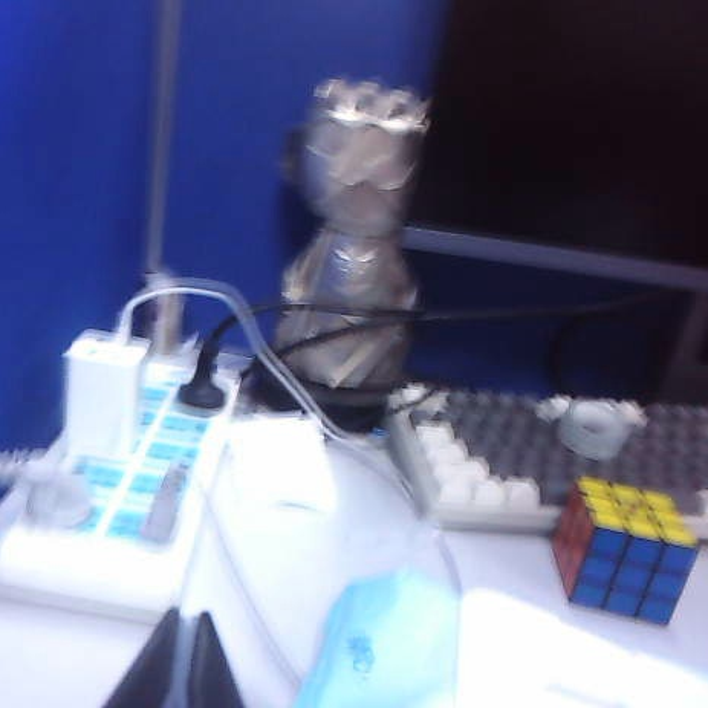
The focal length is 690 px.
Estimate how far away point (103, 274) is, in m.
0.57
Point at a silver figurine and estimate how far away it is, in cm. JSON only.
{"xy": [358, 250], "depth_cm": 57.2}
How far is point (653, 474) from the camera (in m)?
0.50
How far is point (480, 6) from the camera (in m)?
0.48
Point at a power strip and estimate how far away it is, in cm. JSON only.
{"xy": [129, 480], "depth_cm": 42.2}
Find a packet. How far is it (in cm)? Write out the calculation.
Location: (389, 647)
Edges: (323, 639), (457, 639)
Size in pixels = 457 - 323 = 134 px
Real size ≈ 6.1 cm
Distance = focal length · real size / size in pixels = 690 · 6.1 / 134 = 31.4 cm
